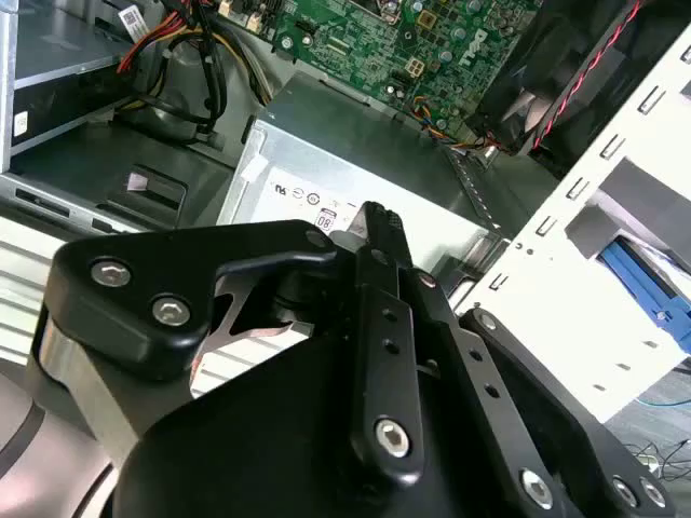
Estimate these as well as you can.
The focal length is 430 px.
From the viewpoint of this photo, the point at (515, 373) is 10.1 centimetres away.
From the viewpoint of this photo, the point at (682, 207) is 28.1 centimetres away.
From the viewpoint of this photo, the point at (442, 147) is 34.0 centimetres away.
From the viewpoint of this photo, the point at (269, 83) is 32.9 centimetres away.
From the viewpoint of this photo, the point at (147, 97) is 32.7 centimetres away.
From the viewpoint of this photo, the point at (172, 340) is 6.8 centimetres away.
